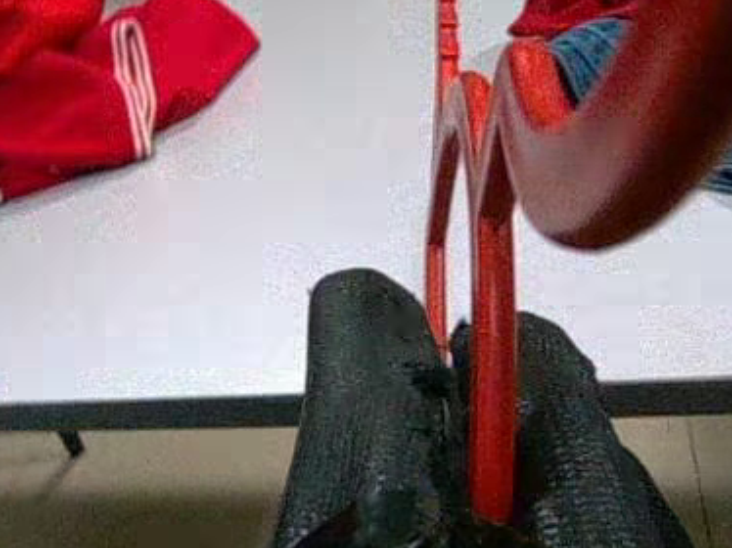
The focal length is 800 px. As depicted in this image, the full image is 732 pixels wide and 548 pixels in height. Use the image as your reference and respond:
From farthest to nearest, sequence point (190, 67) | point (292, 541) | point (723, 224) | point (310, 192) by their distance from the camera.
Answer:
point (190, 67)
point (310, 192)
point (723, 224)
point (292, 541)

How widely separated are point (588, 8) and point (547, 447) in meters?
0.421

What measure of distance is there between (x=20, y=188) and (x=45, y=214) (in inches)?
1.71

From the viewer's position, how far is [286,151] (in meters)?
0.467

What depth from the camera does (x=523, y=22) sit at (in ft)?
1.632

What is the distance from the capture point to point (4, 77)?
50.5 centimetres

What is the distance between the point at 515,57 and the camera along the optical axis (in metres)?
0.069

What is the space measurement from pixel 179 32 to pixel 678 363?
48.4 cm

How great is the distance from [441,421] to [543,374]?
15 millimetres

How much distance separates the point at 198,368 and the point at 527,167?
25.7 cm

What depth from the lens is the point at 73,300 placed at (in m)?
0.375

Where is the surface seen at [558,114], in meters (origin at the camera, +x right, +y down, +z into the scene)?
(0.015, -0.013, 0.062)

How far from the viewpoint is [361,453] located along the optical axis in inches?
2.42

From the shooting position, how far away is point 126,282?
37.7 cm

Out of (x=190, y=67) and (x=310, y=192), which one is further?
(x=190, y=67)

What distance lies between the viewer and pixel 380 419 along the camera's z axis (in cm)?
6.4

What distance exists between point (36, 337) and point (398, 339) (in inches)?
12.41

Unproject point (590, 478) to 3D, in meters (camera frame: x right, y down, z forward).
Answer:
(0.018, 0.016, 0.063)

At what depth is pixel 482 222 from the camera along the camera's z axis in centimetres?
7.4

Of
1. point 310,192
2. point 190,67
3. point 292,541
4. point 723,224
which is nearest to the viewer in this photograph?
point 292,541

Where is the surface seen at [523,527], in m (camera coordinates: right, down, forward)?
(0.012, 0.019, 0.061)

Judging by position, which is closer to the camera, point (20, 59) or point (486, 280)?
point (486, 280)

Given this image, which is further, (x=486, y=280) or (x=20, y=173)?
(x=20, y=173)
